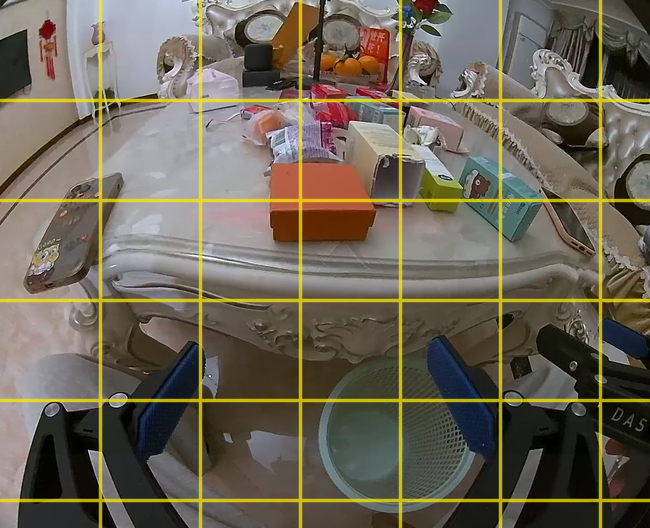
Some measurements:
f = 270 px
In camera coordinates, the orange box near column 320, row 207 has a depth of 17.7 cm.
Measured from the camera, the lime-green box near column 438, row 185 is 22.4 cm away.
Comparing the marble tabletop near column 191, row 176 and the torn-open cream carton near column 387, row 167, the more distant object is the marble tabletop.
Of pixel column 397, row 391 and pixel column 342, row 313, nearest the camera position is pixel column 342, row 313.
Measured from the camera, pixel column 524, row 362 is 64.3 cm away.
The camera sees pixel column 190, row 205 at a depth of 21.4 cm.
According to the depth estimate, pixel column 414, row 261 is 19.6 cm from the camera.
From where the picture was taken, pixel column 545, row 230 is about 26.0 cm away.
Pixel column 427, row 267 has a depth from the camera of 19.4 cm.
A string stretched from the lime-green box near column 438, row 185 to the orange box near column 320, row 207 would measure 11.9 cm.
